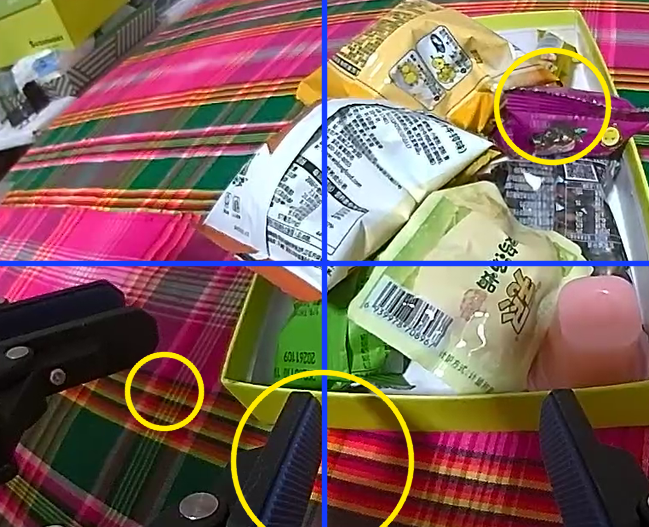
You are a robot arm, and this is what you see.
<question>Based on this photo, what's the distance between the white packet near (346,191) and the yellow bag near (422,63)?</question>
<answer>About 8.7 centimetres apart.</answer>
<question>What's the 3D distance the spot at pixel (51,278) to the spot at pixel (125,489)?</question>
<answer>About 19.6 centimetres apart.</answer>
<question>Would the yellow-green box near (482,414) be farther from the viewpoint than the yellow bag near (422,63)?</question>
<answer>nope</answer>
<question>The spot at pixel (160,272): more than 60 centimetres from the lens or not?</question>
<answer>nope</answer>
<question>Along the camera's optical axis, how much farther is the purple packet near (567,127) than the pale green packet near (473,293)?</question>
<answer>2.9 centimetres, approximately.</answer>
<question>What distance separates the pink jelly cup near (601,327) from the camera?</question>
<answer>The camera is 13.0 centimetres from the pink jelly cup near (601,327).</answer>
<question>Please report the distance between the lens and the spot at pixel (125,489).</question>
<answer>I'd say 20.4 centimetres.</answer>
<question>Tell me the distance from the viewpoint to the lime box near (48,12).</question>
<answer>About 63.3 centimetres.</answer>
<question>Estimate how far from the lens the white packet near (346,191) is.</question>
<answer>17.8 centimetres, roughly.</answer>
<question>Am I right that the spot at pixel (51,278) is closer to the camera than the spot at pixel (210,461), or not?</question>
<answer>nope</answer>
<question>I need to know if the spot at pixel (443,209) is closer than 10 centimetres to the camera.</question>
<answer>nope</answer>
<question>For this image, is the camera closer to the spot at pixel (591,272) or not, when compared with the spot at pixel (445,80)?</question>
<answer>yep</answer>
